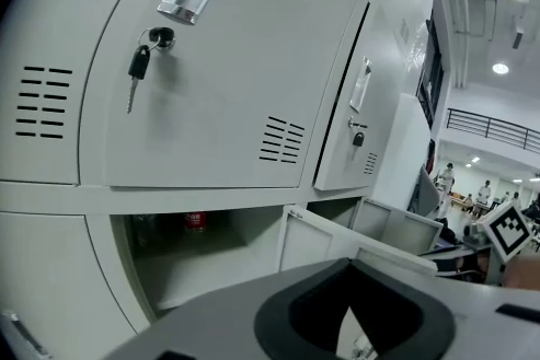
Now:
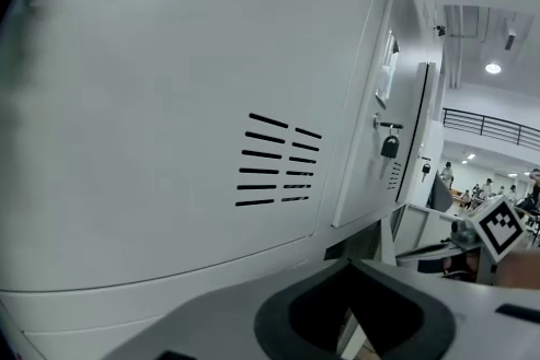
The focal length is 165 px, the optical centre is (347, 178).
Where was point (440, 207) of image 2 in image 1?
[425, 208]
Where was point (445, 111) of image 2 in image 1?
[449, 111]
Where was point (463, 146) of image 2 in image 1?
[468, 148]
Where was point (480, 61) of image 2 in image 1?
[487, 61]
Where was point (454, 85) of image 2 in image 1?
[459, 85]
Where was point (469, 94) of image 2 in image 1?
[475, 95]
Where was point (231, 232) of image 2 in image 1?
out of view
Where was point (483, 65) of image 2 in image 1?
[490, 64]
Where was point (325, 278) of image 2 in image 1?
on the gripper
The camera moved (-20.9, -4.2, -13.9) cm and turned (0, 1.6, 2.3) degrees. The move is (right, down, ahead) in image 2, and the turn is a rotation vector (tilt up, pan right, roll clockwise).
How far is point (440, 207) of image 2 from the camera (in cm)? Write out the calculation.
Same point in image 1: (425, 208)
Lens distortion: too large to triangulate
Depth by eye ≈ 101.2 cm
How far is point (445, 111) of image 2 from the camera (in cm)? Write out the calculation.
Same point in image 1: (449, 111)
Lens distortion: too large to triangulate
Depth by eye ≈ 561.4 cm
